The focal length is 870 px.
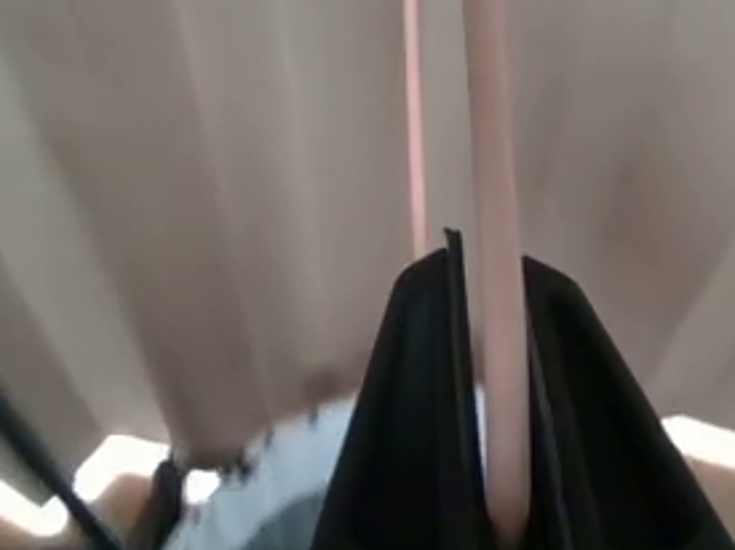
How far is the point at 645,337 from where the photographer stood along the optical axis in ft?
3.081

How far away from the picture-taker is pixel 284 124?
0.604 metres

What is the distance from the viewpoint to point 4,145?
0.602 m

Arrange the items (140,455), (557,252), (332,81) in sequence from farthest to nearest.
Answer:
(140,455)
(557,252)
(332,81)

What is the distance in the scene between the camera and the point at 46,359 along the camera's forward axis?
86.3 centimetres

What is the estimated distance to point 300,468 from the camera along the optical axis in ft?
2.356

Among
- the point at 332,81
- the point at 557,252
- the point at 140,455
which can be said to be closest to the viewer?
the point at 332,81

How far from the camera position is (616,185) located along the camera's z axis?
2.337ft

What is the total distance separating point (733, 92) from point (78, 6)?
0.453 meters

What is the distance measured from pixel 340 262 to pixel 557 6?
291 mm

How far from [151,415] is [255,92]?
0.497 meters

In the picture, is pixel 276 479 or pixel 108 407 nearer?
pixel 276 479

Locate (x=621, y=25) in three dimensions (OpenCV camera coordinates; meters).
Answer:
(0.169, -0.164, 0.567)

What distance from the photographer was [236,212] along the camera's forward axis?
2.224ft

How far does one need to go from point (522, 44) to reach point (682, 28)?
0.110 meters

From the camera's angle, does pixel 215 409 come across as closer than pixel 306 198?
No

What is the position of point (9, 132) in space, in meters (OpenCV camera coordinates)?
(-0.236, -0.094, 0.592)

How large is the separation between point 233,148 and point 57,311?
27.2cm

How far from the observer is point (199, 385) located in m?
0.915

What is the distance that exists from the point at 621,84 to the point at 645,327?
38.7cm

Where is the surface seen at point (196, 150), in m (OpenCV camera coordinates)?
(-0.119, -0.086, 0.621)

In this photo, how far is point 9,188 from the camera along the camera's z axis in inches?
25.21

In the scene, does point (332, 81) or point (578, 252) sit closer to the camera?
point (332, 81)
